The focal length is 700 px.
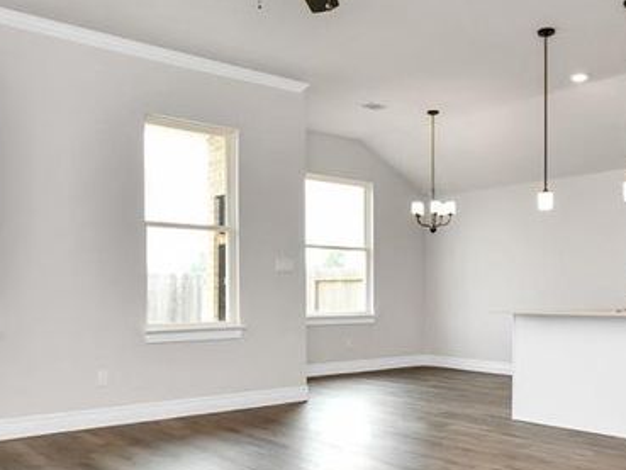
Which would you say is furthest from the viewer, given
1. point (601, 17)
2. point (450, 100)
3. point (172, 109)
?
point (450, 100)

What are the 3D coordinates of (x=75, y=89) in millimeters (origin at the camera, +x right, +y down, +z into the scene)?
(-1853, -1128, 5778)

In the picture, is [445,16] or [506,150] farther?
[506,150]

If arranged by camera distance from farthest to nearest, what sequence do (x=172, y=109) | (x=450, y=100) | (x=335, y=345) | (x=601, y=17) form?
(x=335, y=345) > (x=450, y=100) > (x=172, y=109) > (x=601, y=17)

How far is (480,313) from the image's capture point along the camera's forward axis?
9.63 meters

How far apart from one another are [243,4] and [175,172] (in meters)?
1.76

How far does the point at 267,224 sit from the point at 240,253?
0.41m

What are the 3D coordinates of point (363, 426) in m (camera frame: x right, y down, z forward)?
(0.42, 1.56, 5.56)

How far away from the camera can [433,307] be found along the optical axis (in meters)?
10.3

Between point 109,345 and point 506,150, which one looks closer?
point 109,345

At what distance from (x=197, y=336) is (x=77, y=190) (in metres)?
1.58

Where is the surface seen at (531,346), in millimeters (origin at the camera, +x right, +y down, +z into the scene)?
(1840, 947, 5731)

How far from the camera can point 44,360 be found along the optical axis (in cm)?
543

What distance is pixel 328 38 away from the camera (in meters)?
5.89

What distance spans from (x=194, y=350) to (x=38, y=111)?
2.30 metres

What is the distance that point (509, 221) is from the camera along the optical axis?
944 centimetres

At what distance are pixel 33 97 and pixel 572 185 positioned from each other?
6.22 meters

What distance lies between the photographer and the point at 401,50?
615cm

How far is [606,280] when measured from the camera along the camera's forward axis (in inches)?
324

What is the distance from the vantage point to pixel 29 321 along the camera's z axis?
5.38m

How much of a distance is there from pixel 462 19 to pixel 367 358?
5.33 metres

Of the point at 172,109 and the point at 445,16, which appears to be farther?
the point at 172,109

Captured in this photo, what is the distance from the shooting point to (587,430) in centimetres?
523
